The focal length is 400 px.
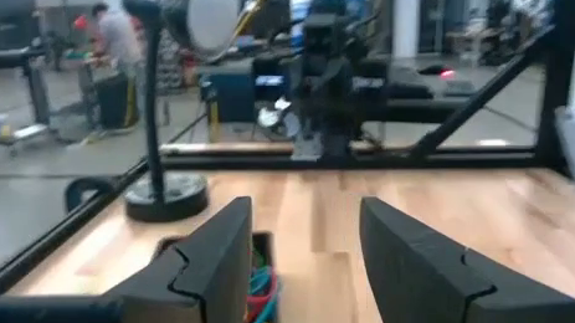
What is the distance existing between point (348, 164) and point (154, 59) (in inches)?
14.84

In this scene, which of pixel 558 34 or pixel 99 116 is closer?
pixel 558 34

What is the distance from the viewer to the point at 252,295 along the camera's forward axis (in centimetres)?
31.9

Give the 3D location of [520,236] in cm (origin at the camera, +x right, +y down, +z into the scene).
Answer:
(27.8, 8.9, 49.2)

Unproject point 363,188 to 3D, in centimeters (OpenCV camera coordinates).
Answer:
(12.0, 4.2, 64.9)

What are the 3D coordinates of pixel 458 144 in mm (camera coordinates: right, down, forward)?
(322, -32, 770)

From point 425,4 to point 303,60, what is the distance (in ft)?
12.340

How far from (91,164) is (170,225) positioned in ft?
10.392

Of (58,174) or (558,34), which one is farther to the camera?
(58,174)

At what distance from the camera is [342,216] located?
1.824ft

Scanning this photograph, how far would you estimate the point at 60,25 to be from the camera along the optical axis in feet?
12.645

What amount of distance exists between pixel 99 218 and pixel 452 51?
13.062 feet

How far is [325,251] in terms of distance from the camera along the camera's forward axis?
18.66 inches

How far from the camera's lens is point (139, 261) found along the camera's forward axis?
46.3 centimetres

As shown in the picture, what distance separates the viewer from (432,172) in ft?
2.307

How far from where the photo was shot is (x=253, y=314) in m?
0.302

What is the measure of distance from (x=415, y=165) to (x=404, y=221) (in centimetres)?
66.3

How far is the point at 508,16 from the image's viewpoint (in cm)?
377.9

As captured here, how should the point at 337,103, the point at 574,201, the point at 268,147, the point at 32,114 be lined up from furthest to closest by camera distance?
the point at 32,114
the point at 268,147
the point at 574,201
the point at 337,103

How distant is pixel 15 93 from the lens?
12.661ft

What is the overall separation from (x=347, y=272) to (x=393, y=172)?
31.9 centimetres

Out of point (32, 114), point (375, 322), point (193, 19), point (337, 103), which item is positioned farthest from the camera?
point (32, 114)

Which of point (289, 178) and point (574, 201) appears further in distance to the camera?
point (289, 178)
